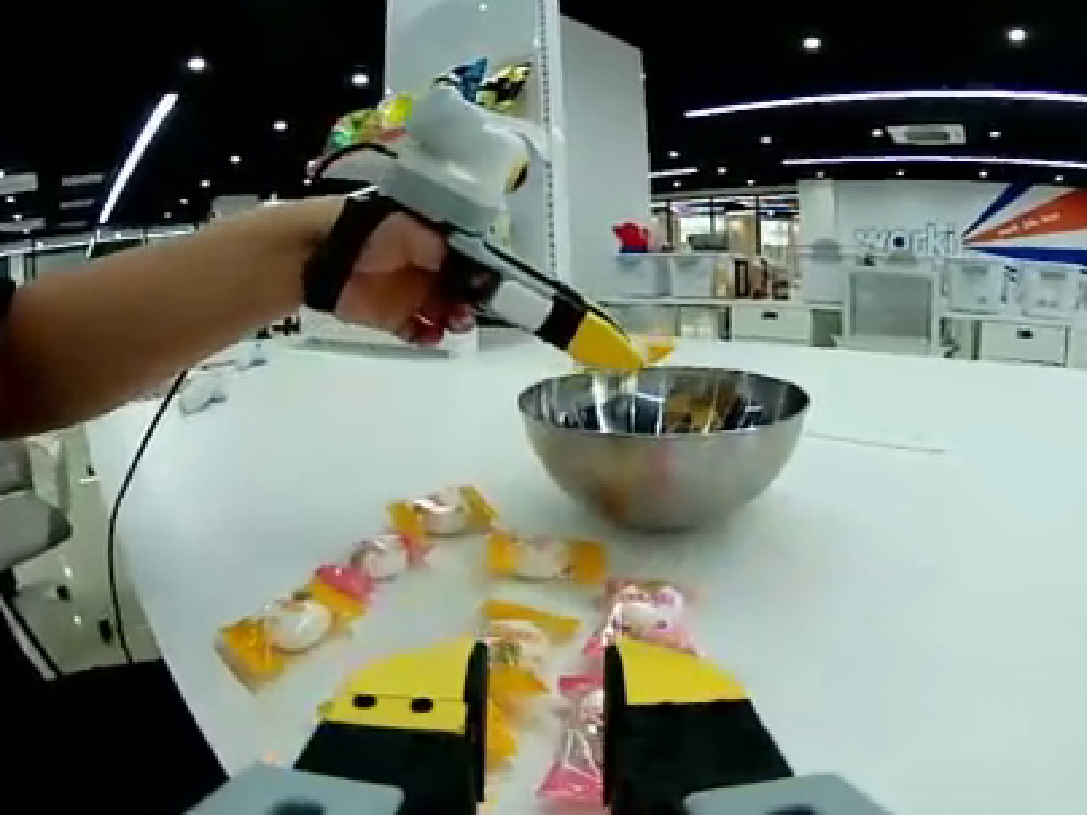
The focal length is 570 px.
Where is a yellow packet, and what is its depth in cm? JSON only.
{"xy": [515, 558], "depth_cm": 31.2}
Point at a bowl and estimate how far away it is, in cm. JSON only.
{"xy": [671, 447], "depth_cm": 29.2}
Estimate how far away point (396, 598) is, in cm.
29.7
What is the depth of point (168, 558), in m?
0.33
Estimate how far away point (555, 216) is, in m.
1.36
